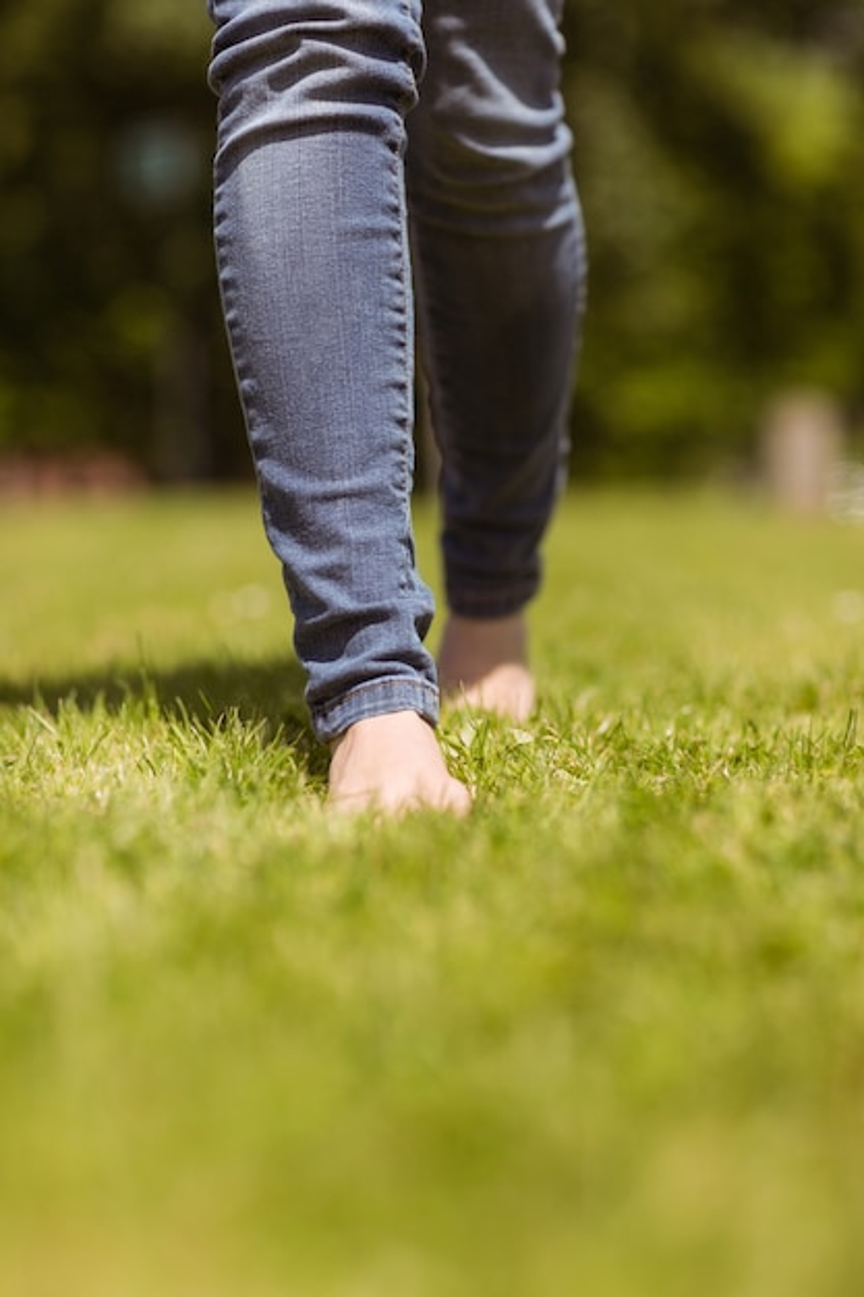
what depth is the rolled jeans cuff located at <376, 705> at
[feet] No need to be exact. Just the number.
6
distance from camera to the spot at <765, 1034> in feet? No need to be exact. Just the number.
5
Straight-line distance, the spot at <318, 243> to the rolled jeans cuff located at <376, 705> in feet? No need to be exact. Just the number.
1
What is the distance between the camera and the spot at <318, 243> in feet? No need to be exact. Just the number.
6
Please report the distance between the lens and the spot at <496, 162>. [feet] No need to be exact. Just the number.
8
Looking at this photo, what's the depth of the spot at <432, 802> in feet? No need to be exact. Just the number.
6
